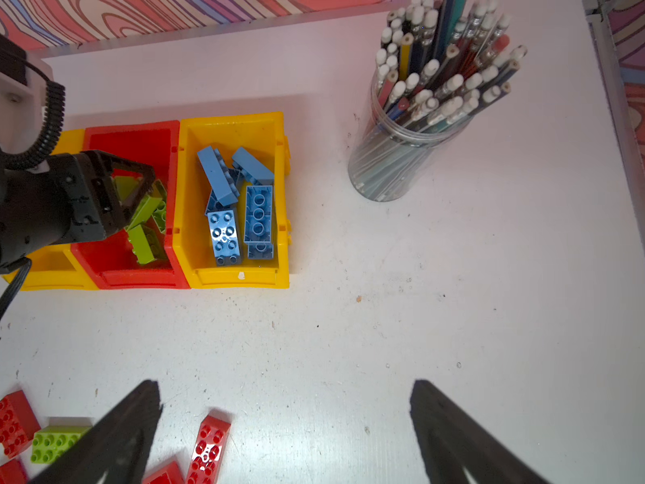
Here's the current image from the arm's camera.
To find the lime green brick at x=53, y=439 in a copy of this photo rotated 180 degrees, should you look on the left or right?
(A) left
(B) right

B

If this photo were rotated 90 degrees clockwise, would the studs-up red brick at x=13, y=419 end up nearer the bottom or top?
(A) bottom
(B) top

B

